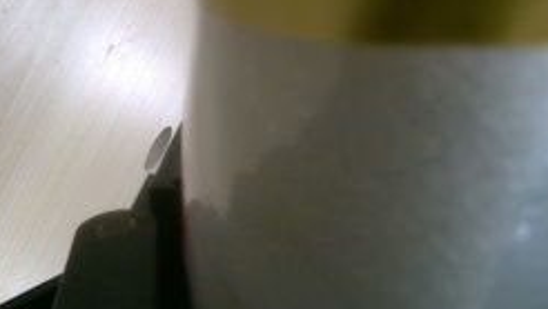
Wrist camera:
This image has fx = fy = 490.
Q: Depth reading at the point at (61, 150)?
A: About 12.2 inches.
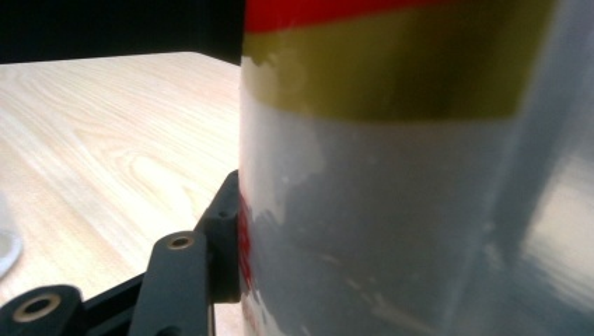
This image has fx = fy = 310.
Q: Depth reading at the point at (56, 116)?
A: About 13.3 inches.
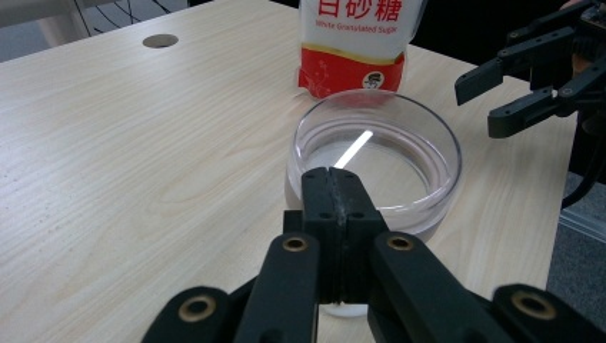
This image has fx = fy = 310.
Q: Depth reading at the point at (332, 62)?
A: About 12.4 inches.
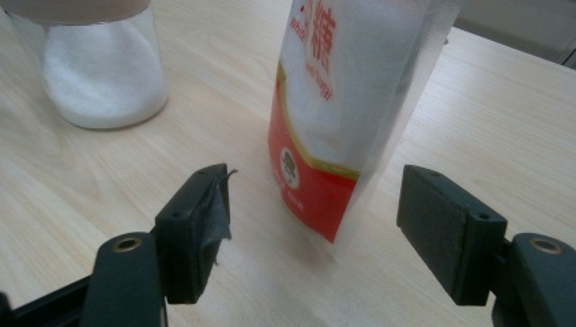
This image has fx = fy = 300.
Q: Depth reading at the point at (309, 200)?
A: About 6.0 inches.
